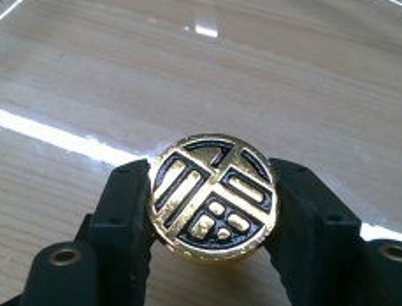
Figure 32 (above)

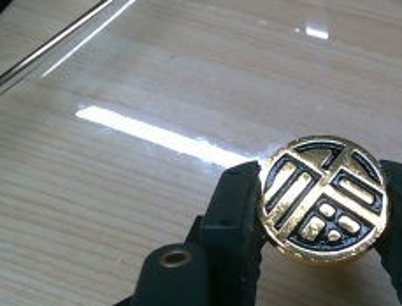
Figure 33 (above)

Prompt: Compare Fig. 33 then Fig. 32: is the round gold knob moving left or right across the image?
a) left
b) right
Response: a)

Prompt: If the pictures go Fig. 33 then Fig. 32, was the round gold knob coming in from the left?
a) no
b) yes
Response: a)

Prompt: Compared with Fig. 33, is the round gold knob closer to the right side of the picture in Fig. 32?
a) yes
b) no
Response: b)

